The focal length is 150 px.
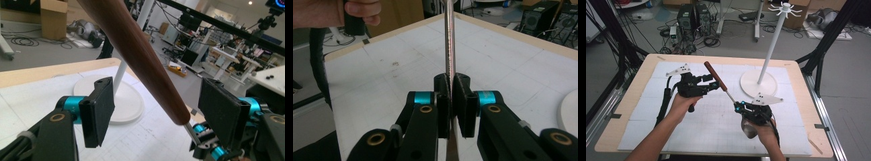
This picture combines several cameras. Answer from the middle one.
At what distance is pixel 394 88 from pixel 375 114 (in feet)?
0.23

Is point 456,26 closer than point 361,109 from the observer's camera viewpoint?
No

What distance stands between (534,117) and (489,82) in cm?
10.2

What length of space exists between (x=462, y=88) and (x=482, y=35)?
443 mm

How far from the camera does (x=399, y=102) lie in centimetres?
29.7

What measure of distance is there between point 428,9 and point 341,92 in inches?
86.14

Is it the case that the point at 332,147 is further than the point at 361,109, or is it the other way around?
the point at 332,147

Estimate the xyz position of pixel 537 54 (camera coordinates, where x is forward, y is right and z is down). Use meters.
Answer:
(0.371, 0.262, -0.067)

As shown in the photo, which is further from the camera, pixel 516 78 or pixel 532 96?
pixel 516 78

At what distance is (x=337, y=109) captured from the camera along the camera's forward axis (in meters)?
0.30

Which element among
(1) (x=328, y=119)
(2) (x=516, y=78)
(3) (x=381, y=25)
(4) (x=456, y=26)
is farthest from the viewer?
(3) (x=381, y=25)

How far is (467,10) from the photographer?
252.7 centimetres

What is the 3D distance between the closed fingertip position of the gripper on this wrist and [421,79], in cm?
23.5

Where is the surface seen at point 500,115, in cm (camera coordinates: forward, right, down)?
(6.4, 2.9, 1.6)

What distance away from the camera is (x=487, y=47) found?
0.42 meters

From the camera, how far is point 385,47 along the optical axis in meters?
0.48

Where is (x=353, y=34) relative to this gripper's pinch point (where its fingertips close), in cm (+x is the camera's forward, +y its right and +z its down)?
(8.2, -11.9, -6.8)

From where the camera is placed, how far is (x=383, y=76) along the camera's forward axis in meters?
0.37

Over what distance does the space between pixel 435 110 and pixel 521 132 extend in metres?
0.04

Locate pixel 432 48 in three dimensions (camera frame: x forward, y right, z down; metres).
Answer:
(0.442, -0.009, -0.096)

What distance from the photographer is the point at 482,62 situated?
14.51 inches

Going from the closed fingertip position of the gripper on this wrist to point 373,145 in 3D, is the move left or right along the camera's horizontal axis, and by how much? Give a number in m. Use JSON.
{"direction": "left", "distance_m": 0.030}

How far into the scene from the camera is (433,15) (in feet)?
7.26

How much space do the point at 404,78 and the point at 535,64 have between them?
0.31 m

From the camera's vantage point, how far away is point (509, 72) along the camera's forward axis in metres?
0.33

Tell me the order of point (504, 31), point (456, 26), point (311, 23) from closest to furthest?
point (311, 23)
point (504, 31)
point (456, 26)

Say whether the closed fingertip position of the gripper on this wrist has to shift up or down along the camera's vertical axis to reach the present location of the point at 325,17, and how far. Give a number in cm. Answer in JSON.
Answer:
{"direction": "up", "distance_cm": 8.8}
